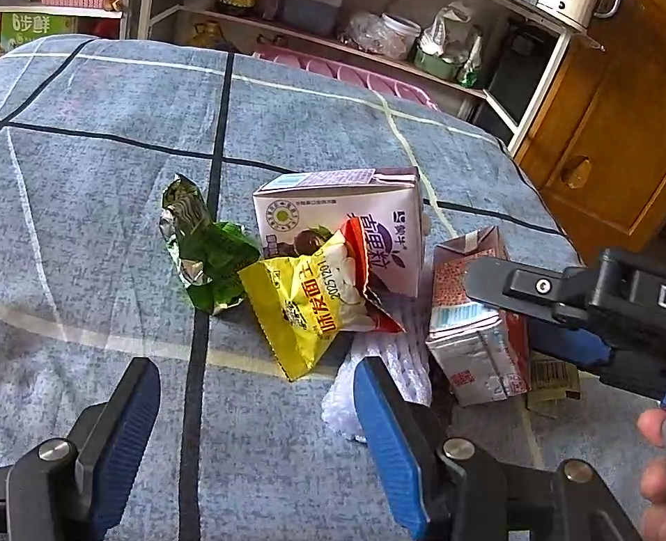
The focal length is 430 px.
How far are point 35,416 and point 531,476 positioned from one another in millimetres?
159

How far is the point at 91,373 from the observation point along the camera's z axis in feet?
0.480

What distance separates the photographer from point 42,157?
0.715 feet

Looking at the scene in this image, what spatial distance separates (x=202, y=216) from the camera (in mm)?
186

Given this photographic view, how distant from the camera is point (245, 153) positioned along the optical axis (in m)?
0.295

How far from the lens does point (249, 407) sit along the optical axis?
164 millimetres

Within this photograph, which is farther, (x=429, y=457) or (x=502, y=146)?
(x=502, y=146)

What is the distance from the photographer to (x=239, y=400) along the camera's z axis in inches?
6.46

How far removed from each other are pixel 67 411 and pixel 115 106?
253mm

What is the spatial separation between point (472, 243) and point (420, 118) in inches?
11.57

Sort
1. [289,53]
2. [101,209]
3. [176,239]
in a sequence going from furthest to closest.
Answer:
[289,53]
[101,209]
[176,239]

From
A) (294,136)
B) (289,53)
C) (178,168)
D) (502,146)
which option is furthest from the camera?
(289,53)

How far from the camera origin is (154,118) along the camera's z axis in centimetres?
29.1

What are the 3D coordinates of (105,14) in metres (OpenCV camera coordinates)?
(-0.512, -0.608, 0.770)

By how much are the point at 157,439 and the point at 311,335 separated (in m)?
0.074

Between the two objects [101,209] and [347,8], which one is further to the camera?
[347,8]

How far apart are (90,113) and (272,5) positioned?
1.045m

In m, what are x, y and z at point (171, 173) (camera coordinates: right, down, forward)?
(-0.101, -0.061, 0.250)

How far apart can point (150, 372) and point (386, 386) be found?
0.204ft

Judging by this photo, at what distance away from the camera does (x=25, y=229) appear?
17.6 cm

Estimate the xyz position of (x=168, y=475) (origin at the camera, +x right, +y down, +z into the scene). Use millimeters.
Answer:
(-55, 74, 132)

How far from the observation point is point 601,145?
1185mm

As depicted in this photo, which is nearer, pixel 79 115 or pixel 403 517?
pixel 403 517
